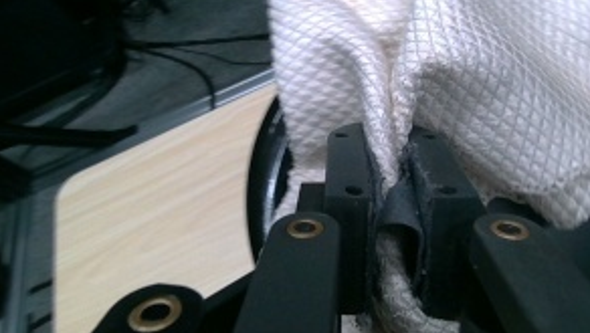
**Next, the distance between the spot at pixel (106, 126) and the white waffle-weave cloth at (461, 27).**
1.450 m

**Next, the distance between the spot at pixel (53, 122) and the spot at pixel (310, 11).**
1.572 m

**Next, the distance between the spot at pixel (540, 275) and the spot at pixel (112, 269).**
0.385 m

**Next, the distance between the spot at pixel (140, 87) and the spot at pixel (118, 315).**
1.493 m

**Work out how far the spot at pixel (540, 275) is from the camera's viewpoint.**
0.059 m

